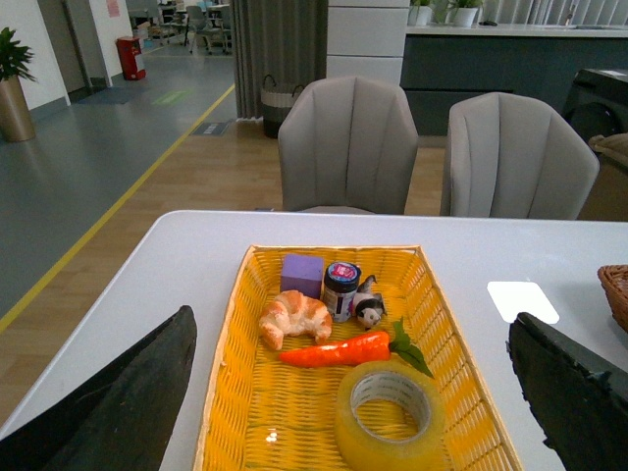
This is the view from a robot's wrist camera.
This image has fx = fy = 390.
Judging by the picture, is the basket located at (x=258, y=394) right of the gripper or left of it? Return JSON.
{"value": "left"}
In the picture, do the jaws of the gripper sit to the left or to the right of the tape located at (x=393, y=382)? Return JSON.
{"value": "left"}
